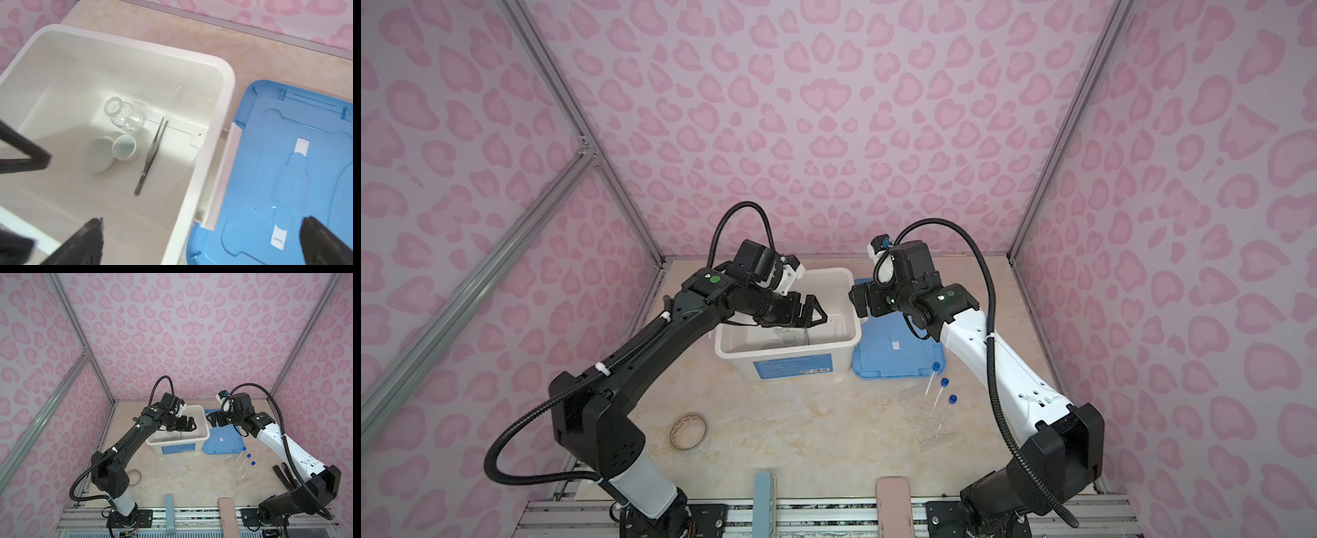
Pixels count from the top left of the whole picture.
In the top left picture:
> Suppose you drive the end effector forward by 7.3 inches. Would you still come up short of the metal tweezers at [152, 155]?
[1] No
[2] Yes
[2]
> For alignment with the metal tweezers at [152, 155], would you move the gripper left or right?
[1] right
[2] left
[2]
